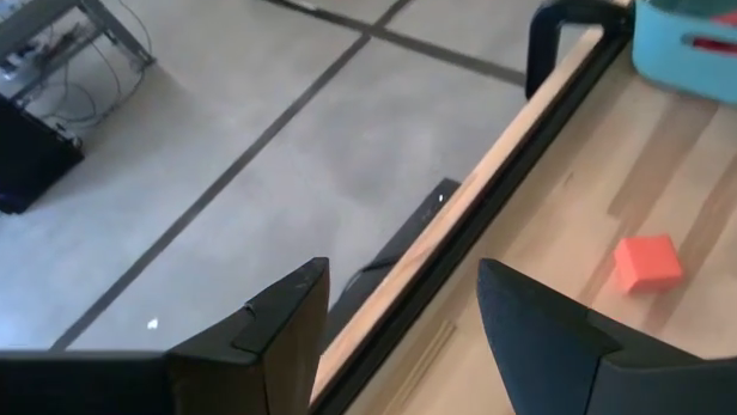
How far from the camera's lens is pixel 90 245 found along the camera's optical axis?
188.4 cm

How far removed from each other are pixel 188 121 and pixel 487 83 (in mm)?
1586

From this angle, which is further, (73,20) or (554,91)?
(73,20)

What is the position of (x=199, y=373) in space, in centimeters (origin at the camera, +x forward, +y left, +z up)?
(4.1, 1.8, -1.8)

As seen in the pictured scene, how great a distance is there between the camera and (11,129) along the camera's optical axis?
2.043m

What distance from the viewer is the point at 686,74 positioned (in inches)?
12.81

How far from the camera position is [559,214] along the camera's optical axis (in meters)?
0.324

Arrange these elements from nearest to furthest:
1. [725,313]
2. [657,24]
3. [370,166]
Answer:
[725,313]
[657,24]
[370,166]

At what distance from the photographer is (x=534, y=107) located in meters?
0.370

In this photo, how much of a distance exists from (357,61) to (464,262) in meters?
1.824

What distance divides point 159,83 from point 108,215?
0.963 metres

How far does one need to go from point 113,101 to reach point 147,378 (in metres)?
3.012

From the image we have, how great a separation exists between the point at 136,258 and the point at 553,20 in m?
1.867

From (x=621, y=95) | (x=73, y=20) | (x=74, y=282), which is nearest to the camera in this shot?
(x=621, y=95)

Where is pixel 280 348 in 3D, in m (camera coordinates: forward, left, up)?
(0.066, 0.015, -0.024)

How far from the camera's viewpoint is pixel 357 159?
5.357ft

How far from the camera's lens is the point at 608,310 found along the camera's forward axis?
276 mm

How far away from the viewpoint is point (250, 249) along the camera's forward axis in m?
1.570

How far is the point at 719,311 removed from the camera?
0.836 ft

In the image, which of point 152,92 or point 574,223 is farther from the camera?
point 152,92

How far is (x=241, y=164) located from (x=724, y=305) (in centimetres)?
181.8

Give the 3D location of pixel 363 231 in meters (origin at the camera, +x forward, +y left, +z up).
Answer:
(1.448, 0.020, -0.090)

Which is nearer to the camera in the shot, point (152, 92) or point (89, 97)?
point (152, 92)
